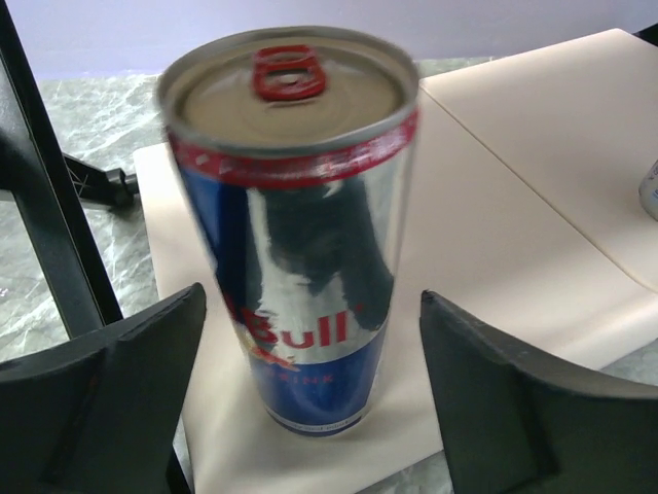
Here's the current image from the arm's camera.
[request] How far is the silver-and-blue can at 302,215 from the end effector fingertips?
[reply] Roughly 8.0 cm.
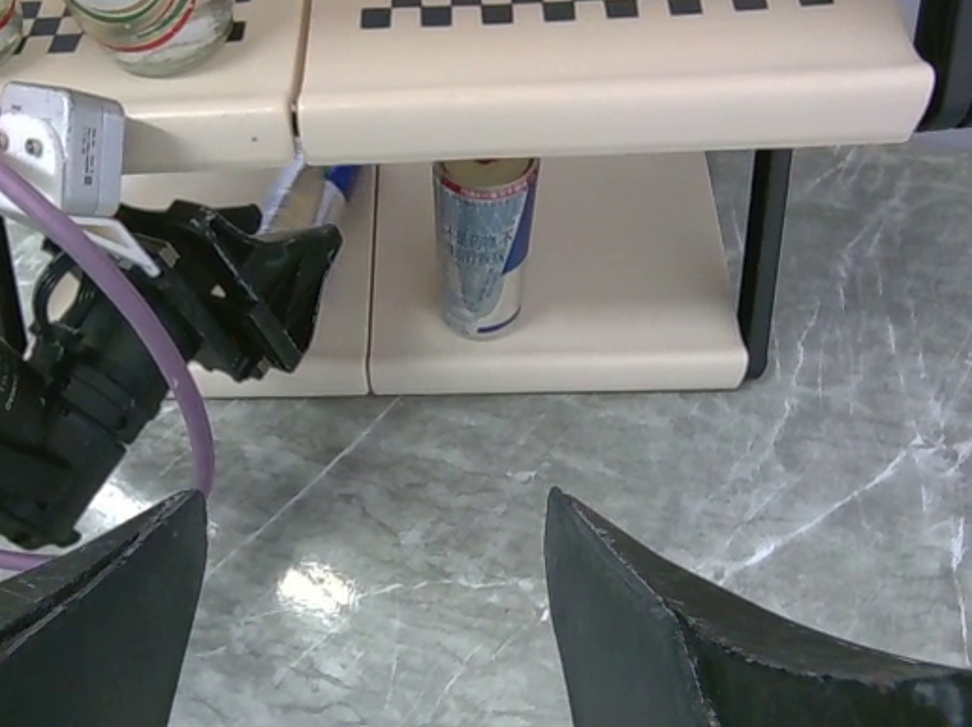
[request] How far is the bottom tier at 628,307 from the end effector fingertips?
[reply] Roughly 35.9 cm.
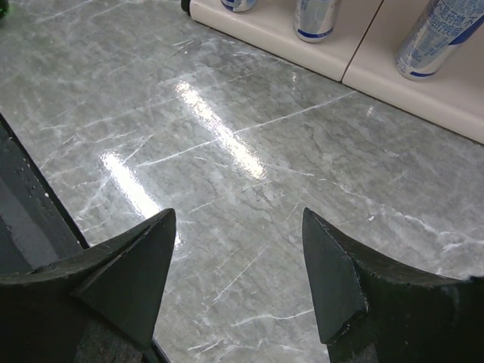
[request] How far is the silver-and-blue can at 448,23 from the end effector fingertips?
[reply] Roughly 27.7 cm.
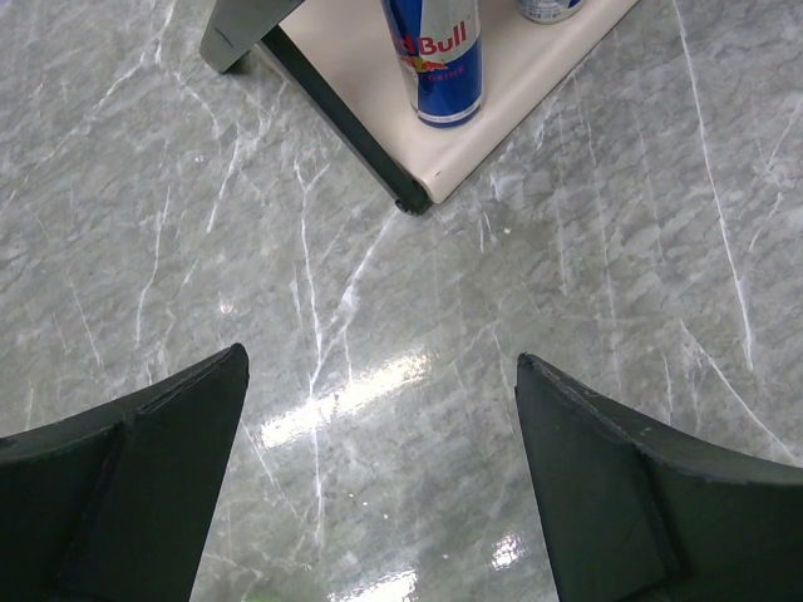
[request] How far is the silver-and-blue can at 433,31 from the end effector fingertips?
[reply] Roughly 19.5 cm.
